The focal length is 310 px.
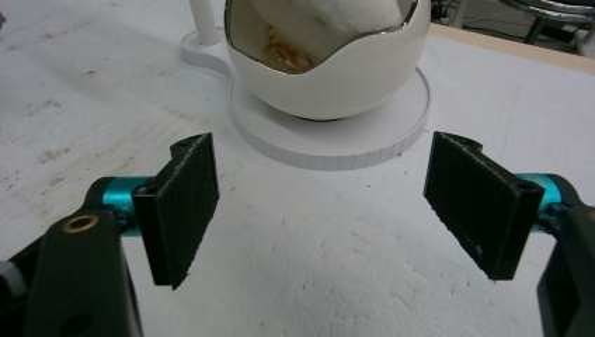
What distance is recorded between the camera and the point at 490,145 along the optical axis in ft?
0.739

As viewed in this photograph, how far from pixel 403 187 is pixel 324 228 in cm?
6.1

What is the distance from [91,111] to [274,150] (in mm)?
174

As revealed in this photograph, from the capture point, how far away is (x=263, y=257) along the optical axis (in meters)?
0.173

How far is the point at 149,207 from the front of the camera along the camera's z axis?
73 mm

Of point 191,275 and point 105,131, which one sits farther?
point 105,131

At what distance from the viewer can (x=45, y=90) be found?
289 millimetres

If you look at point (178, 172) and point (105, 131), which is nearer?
point (178, 172)

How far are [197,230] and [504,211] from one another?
8.5cm

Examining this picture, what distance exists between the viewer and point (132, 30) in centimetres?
36.8

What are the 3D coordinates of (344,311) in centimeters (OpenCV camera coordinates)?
(2.4, 7.2, 15.3)

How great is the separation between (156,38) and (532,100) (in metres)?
0.385

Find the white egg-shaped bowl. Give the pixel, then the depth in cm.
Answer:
(330, 77), 16.9 cm

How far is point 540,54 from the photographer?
31.3 centimetres

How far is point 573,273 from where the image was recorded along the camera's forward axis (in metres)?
0.061

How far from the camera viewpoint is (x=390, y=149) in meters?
0.215

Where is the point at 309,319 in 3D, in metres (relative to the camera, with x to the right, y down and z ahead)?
(0.006, 0.075, 0.151)

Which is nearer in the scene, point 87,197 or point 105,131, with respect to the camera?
point 87,197
